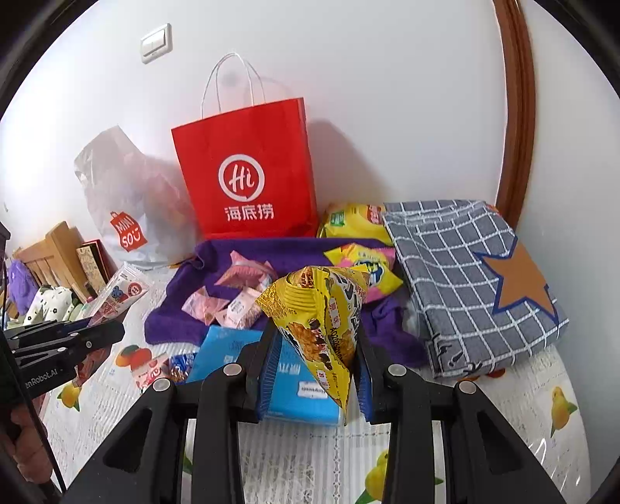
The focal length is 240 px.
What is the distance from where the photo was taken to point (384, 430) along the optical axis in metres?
0.193

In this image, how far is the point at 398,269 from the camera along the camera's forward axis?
342 millimetres

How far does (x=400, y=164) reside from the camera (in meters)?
0.450

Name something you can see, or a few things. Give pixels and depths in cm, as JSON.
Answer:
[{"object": "folded grey checked cloth", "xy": [465, 279], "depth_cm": 31.3}, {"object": "yellow triangular snack bag", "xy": [322, 314], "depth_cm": 7.8}]

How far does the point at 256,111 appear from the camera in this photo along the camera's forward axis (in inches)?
11.47

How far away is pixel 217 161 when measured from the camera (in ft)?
1.140

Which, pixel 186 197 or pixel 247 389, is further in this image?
pixel 186 197

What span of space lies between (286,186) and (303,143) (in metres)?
0.077

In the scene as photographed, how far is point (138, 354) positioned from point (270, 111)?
1.368ft

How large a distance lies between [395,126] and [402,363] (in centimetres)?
42.4

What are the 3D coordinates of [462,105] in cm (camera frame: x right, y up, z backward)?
(31.1, 33.3, -34.8)

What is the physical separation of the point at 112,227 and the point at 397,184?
2.071 ft

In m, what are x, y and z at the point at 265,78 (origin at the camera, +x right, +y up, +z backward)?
(-0.095, 0.359, -0.354)

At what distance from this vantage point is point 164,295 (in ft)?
1.250

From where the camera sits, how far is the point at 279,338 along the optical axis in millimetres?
101

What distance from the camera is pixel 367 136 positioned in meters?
0.420

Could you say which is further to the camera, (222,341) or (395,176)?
(395,176)

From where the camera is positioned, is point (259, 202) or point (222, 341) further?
point (259, 202)
